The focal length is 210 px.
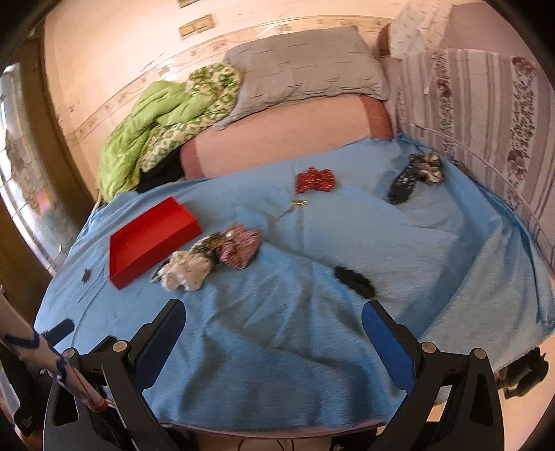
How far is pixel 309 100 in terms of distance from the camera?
63.0 centimetres

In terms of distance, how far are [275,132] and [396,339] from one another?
2.370 ft

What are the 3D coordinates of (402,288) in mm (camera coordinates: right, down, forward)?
(159, 60, 222)

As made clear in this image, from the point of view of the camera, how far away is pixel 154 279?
353 millimetres

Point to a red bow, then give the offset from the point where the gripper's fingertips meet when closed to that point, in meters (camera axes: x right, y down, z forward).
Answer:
[316,179], offset (0.091, -0.167, 0.313)

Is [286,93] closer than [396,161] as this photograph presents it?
No

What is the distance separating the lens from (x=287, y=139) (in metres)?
0.672

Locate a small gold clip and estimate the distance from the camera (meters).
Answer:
[298,203], 0.438 meters

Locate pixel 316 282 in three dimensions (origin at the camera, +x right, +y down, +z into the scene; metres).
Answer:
(0.056, 0.056, 0.271)

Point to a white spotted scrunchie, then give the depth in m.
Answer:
[186,271], 0.303 m

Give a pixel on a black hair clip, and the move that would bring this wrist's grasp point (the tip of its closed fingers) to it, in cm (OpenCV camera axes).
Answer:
[354,281], offset (9.0, 1.1, 9.7)

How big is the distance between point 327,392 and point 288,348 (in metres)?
0.067

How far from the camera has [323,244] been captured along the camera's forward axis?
1.071 ft

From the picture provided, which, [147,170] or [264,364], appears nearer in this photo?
[264,364]

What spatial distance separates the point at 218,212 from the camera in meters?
0.500

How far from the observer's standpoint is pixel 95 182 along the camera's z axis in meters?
1.029

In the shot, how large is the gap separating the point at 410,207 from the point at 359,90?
543 mm

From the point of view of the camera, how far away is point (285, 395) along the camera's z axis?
17.1 centimetres

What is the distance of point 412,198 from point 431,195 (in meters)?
0.050

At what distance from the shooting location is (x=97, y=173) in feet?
2.516

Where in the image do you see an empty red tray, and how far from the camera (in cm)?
(149, 236), 49.6 cm

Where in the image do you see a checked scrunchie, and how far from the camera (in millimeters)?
[241, 248], 337 millimeters

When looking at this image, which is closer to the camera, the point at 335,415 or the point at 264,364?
the point at 335,415
